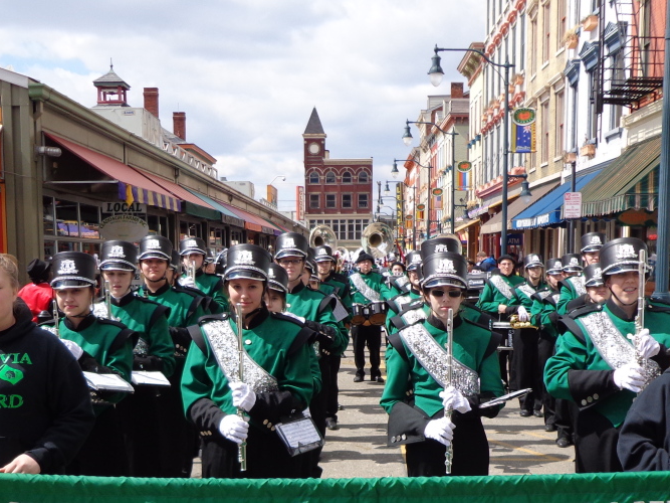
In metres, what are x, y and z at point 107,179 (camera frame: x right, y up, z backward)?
(-3.62, 1.14, -11.19)

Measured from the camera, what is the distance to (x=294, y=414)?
3.95 meters

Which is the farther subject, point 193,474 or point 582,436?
point 193,474

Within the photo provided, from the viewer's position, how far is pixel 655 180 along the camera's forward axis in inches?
574

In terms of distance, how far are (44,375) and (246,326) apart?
1.22 meters

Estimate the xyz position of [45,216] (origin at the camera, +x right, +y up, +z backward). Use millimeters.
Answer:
(-4380, 525, -10625)

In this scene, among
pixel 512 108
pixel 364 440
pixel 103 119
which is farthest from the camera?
pixel 512 108

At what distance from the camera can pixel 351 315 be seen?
397 inches

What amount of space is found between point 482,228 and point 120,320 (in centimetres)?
2511

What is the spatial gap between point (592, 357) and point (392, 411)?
1.27 m

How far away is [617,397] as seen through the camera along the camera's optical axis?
4.08m

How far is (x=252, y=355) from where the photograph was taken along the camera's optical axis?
3983 millimetres

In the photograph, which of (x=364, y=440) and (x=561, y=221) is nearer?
(x=364, y=440)

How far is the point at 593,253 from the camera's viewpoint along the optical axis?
7.78 meters

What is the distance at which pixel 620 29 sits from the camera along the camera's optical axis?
16571 mm

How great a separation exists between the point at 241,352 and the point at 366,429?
483cm

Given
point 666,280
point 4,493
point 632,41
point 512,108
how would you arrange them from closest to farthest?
point 4,493 → point 666,280 → point 632,41 → point 512,108

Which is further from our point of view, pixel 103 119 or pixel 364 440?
pixel 103 119

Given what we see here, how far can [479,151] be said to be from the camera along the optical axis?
40.3m

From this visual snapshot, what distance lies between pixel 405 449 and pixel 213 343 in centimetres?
126

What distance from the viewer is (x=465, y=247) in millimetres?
45906

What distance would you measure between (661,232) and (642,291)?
5990mm

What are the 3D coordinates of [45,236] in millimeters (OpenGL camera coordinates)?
(-4300, 216, -10430)
